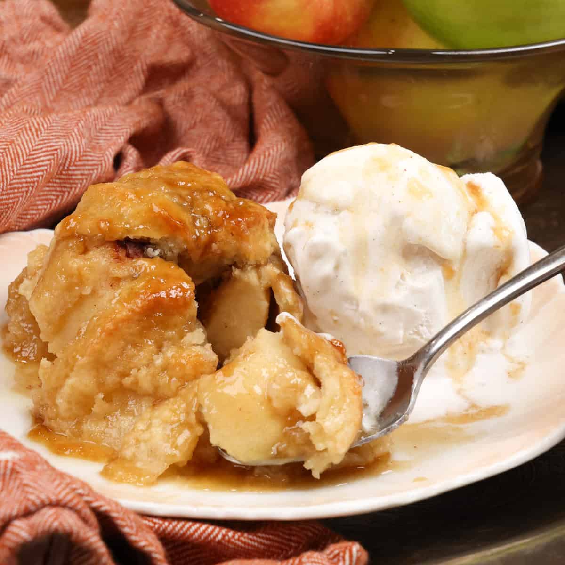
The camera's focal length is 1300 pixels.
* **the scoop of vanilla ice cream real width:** 71 mm
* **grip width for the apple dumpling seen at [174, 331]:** 99 mm
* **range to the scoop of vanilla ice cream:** 372 mm
